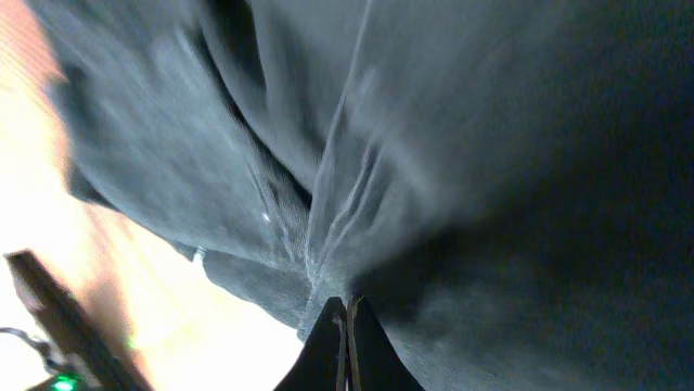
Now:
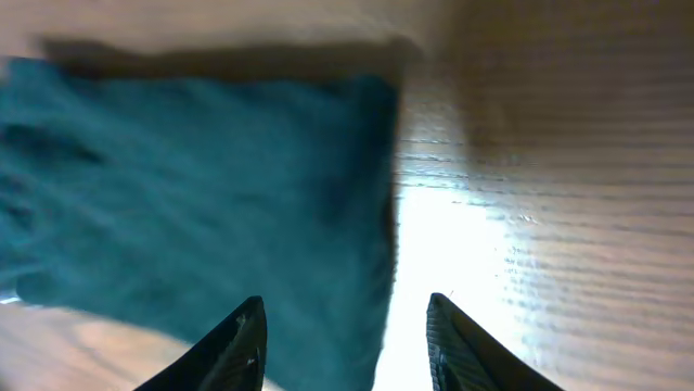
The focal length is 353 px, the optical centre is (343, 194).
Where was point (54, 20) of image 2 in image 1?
out of view
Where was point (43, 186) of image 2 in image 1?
[349, 149]
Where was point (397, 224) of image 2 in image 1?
out of view
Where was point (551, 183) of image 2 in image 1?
out of view
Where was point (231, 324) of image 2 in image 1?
on the gripper
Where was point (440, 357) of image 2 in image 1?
on the gripper
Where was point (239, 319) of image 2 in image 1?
on the gripper
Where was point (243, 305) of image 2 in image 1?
on the gripper
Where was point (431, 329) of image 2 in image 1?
on the gripper
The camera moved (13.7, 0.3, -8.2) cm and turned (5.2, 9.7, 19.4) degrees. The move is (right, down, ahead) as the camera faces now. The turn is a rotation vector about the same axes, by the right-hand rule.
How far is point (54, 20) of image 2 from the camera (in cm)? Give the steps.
Match in image 1: out of view, so can't triangulate
Depth by eye: about 15.9 cm
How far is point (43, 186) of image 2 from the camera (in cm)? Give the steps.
Match in image 1: (349, 149)
Lens distortion: small
Corrected for the turn = (349, 149) rotated by (-5.2, -9.7, -19.4) degrees = (280, 191)
Shift in x = 280 - 43 = 237 px
Pixels from centre = 280 - 343 = -63 px
Depth = (focal length * move right - pixels from centre * move ahead) / shift = (353 * 13.7 - (-63) * (-8.2)) / 237 = (4836.1 - 516.6) / 237 = 4319.5 / 237 = 18.2 cm
